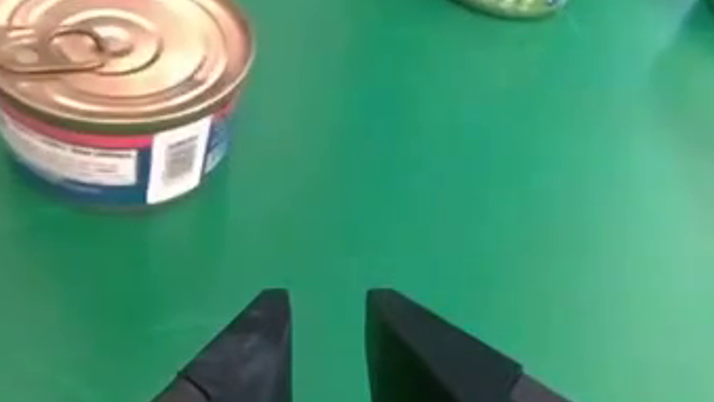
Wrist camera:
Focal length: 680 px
the gold-lidded tin seen at (x=114, y=81) camera distance = 18.7 cm
nearer item, the spot at pixel (x=399, y=318) vs the spot at pixel (x=338, y=400) = The spot at pixel (x=399, y=318)
far object the spot at pixel (x=546, y=329) vs the spot at pixel (x=262, y=110) = The spot at pixel (x=262, y=110)
the spot at pixel (x=559, y=203) vs the spot at pixel (x=129, y=55) farther = The spot at pixel (x=559, y=203)
